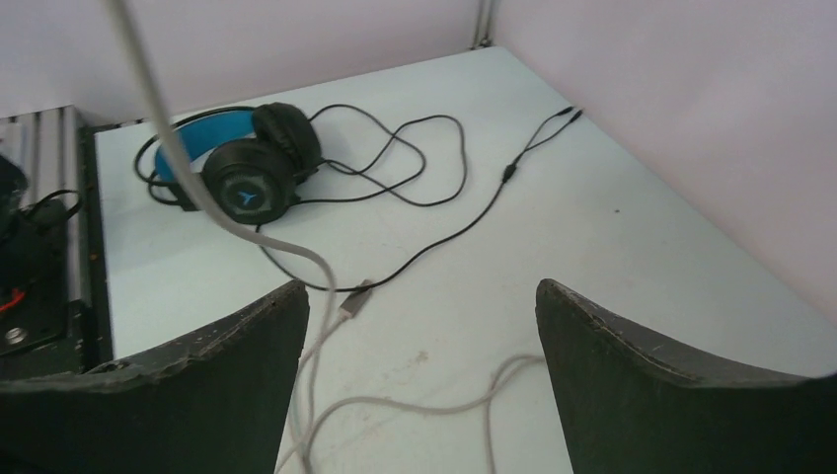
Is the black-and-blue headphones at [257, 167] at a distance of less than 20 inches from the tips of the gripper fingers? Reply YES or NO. YES
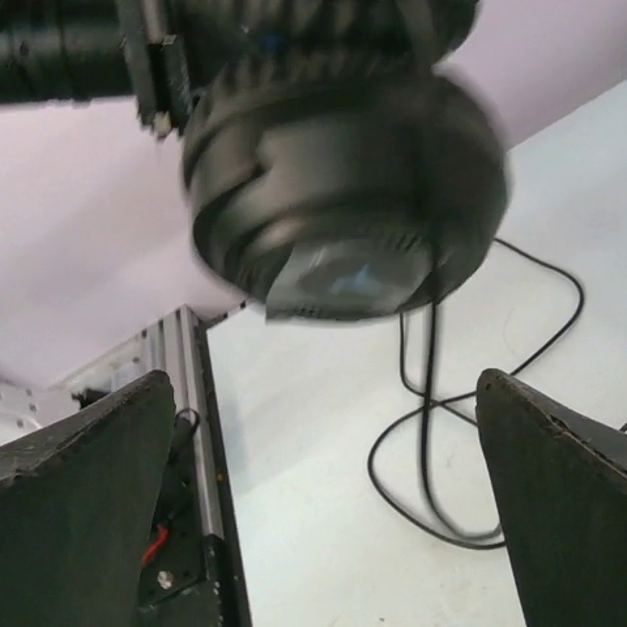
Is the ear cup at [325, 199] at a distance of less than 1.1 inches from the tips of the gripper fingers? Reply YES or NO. NO
